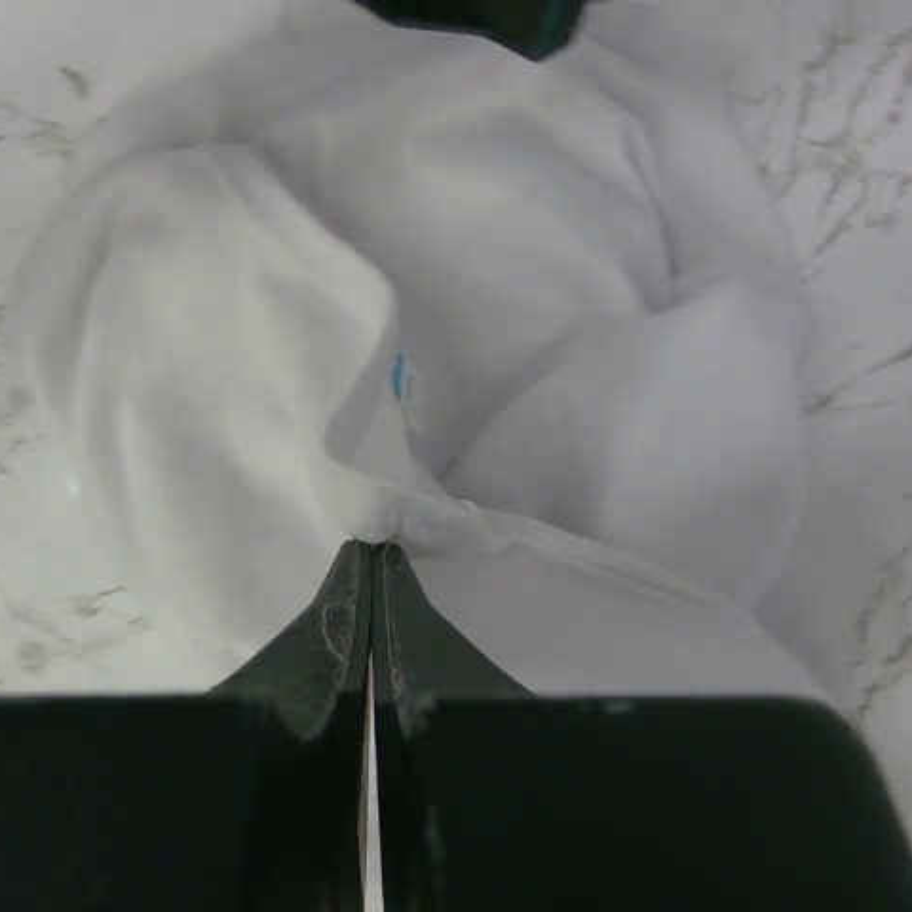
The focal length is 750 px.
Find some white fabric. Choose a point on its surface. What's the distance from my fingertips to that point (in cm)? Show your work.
Where the fingertips would meet: pixel (372, 561), depth ≈ 14.9 cm
White fabric: pixel (344, 213), depth ≈ 24.6 cm
Forward = object depth - fingertip depth = 24.6 - 14.9 = 9.7 cm
Right of the fingertips ≈ -1.0 cm
Down from the fingertips ≈ -10.2 cm
Distance = √(forward² + right² + down²) = √(9.7² + (-1.0)² + (-10.2)²) = 14.1 cm
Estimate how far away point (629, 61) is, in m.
0.234
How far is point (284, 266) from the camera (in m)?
0.243
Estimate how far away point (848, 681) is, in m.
0.236
